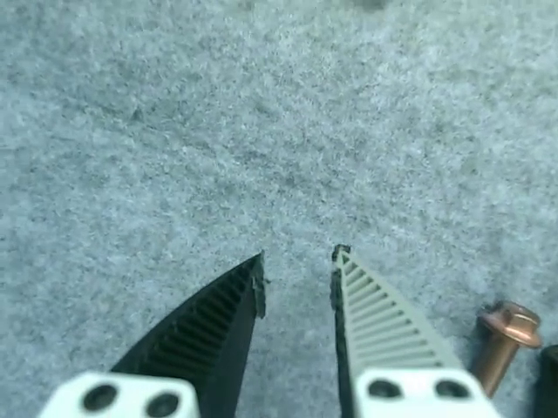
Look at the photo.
* **depth at pixel (89, 100):** 14.4cm
* **depth at pixel (21, 57):** 14.3cm
* **depth at pixel (312, 220):** 14.7cm
* **depth at pixel (465, 201):** 14.4cm
* **depth at pixel (402, 43):** 13.9cm
